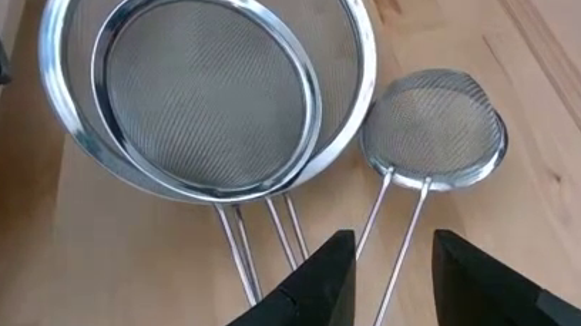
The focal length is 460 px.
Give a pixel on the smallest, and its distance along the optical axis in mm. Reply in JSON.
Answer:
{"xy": [433, 141], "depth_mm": 240}

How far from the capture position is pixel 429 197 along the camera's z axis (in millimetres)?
263

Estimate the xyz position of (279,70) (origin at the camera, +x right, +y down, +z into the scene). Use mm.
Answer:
(-5, -54, 272)

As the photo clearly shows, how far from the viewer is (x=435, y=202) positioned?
10.26 inches

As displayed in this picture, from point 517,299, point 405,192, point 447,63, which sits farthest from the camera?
point 447,63

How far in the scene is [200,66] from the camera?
25.4cm

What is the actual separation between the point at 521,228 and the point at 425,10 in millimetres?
190

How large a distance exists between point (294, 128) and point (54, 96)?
0.123m

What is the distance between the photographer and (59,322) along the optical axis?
0.852 ft

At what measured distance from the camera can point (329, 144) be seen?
26.3cm

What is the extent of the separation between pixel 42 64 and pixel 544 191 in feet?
0.931

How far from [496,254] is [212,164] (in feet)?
0.520

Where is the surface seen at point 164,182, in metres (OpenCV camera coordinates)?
(-0.059, 0.010, 0.227)

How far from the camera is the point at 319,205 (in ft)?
0.888

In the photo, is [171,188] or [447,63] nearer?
[171,188]

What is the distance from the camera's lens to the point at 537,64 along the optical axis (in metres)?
0.305

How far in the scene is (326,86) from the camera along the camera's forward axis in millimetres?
278

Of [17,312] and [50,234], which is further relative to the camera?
[50,234]
